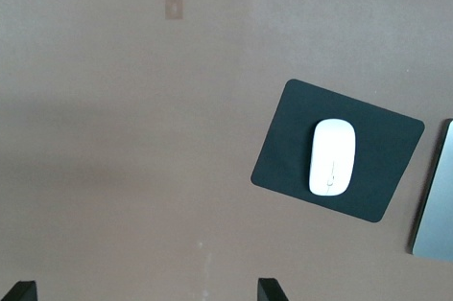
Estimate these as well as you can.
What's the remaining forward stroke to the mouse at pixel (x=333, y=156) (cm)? 34.9cm
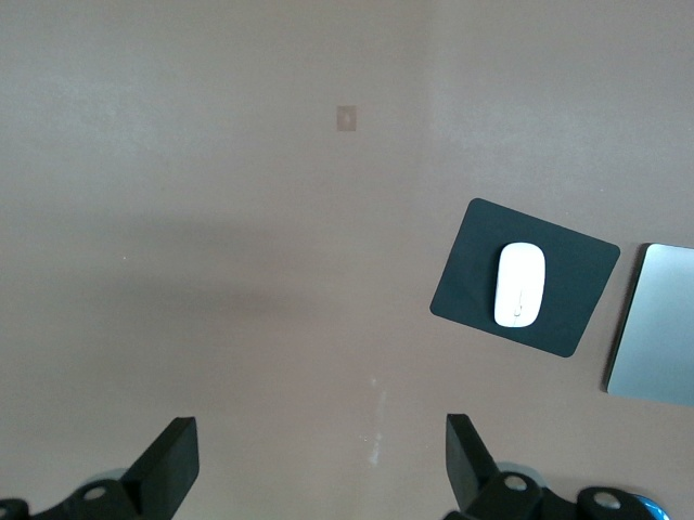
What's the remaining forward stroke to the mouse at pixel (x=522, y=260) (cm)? 36.2cm
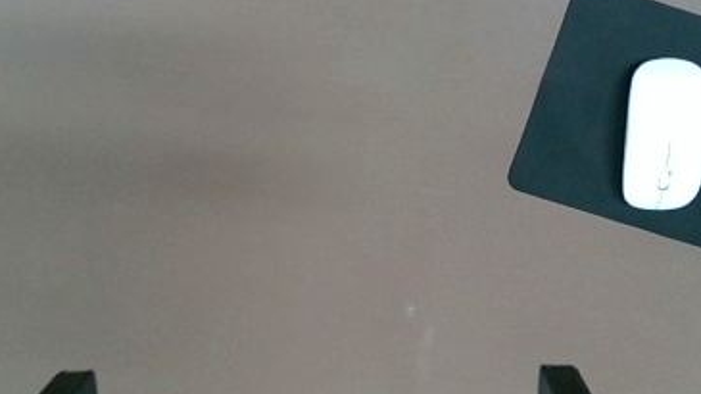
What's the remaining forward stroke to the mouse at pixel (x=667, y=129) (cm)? 35.8cm
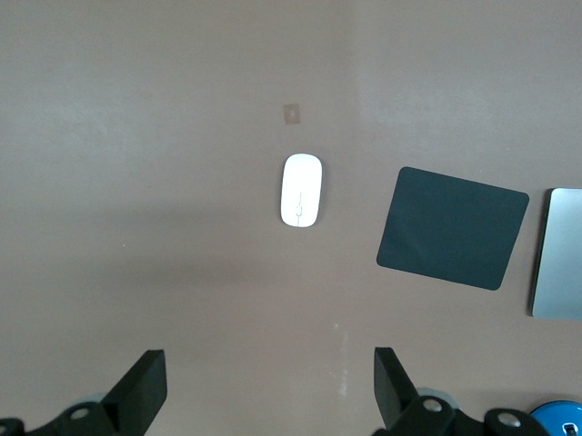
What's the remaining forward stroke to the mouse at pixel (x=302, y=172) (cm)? 38.3cm
